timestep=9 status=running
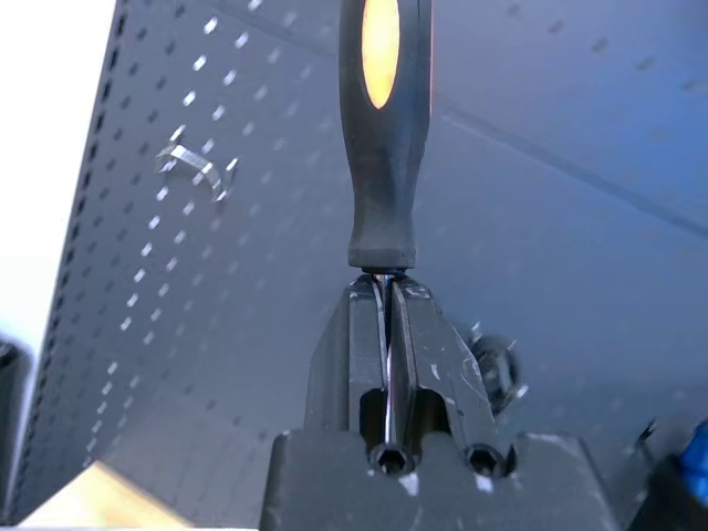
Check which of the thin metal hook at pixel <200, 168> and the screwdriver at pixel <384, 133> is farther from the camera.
thin metal hook
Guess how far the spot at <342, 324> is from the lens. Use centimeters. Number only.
9.7
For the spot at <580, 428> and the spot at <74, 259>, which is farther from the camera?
spot at <74, 259>
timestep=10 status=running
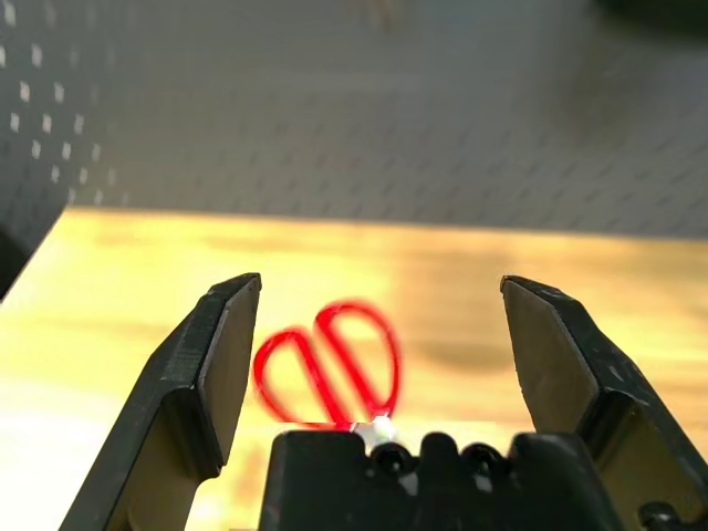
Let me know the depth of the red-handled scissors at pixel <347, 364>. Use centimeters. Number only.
28.1
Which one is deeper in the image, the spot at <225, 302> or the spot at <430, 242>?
spot at <430, 242>
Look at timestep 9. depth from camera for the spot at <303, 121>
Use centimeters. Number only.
27.7
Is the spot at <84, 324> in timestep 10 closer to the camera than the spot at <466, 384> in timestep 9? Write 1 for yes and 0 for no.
0
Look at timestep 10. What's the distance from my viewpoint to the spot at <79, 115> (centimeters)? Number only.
29.4
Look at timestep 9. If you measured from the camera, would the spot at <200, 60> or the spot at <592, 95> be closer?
spot at <592, 95>
